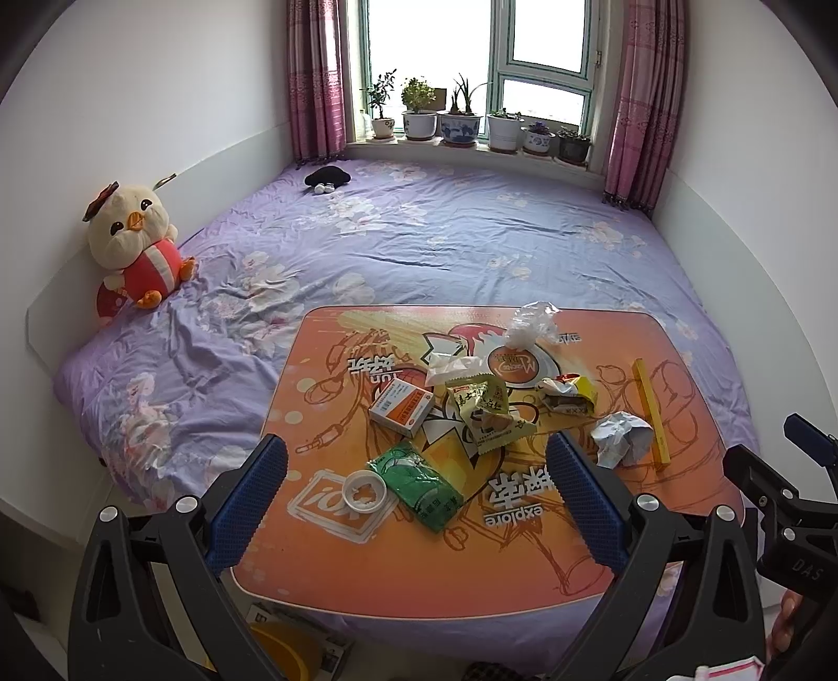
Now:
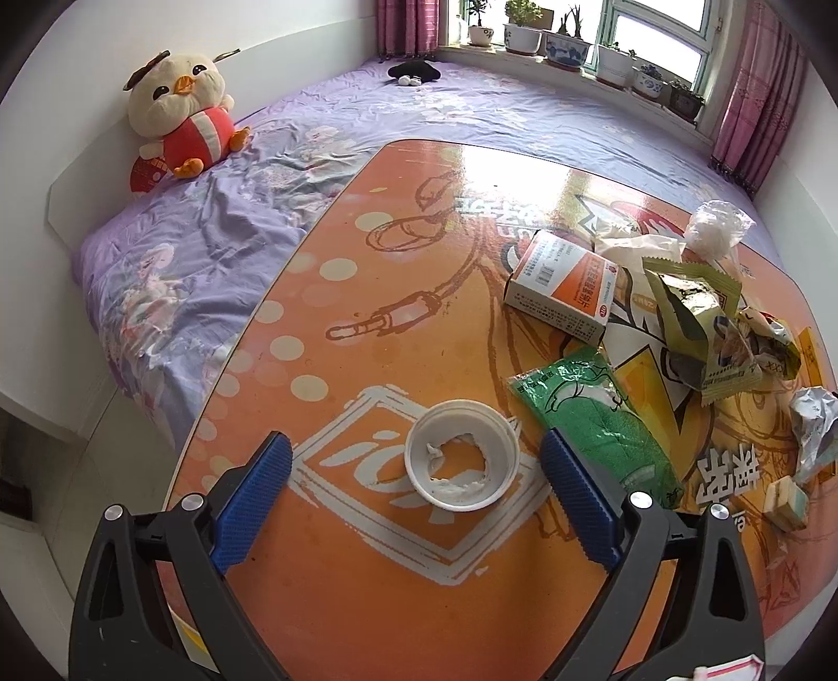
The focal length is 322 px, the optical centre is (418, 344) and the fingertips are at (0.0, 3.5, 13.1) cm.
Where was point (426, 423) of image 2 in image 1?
[350, 481]
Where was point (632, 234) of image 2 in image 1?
[451, 360]
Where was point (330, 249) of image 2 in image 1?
[287, 406]
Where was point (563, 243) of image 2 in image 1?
[402, 384]
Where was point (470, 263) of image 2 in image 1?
[356, 404]
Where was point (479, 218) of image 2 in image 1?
[360, 373]
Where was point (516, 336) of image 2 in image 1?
[378, 438]
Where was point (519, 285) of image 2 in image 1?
[374, 416]
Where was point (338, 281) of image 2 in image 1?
[295, 424]
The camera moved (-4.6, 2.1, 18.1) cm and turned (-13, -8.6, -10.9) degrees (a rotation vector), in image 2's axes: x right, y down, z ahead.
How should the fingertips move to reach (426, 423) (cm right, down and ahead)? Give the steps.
In image 1: (350, 481)
Lens distortion: too large to triangulate
Depth by eye ≈ 11.8 cm
Right of the camera = (x - centre x) * depth / focal length = (426 - 418) * 11.8 / 322 = 0.3 cm
Down from the camera = (y - centre y) * depth / focal length = (423 - 344) * 11.8 / 322 = 2.9 cm
Offset = (right, down, depth) - fingertips = (0.3, 2.9, 11.8) - (0.0, 3.5, 13.1) = (0.3, -0.6, -1.3) cm
Is that point where the fingertips would close? yes
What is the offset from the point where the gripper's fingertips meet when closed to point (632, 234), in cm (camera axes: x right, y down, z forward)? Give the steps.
In image 1: (451, 360)
Lens distortion: too large to triangulate
Depth by eye ≈ 16.5 cm
Right of the camera ≈ 13.8 cm
Down from the camera ≈ -7.1 cm
Offset = (right, down, depth) - fingertips = (13.8, -7.1, 16.5) - (0.0, 3.5, 13.1) = (13.8, -10.6, 3.4) cm
Is that point where the fingertips would close? no
